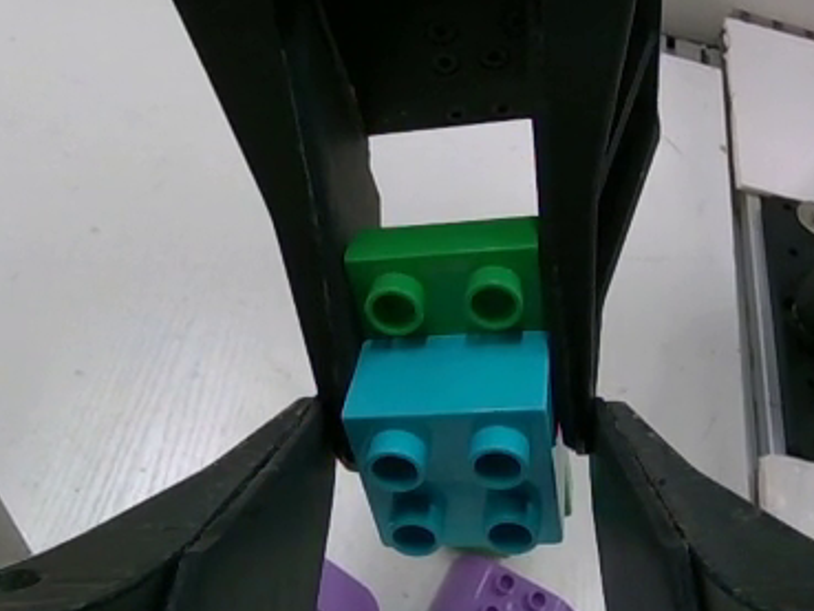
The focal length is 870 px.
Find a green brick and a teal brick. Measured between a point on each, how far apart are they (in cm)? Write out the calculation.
Green brick: at (444, 281), depth ≈ 13.8 cm
Teal brick: at (446, 448), depth ≈ 13.2 cm
Gap in the image plane ≈ 2.6 cm
Depth gap = 13.8 − 13.2 = 0.6 cm
Total distance = √(gap in the image plane² + depth gap²) = √(2.6² + 0.6²) = 2.7 cm
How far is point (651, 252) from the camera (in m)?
0.55
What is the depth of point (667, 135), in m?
0.61
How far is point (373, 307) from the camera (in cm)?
13.8
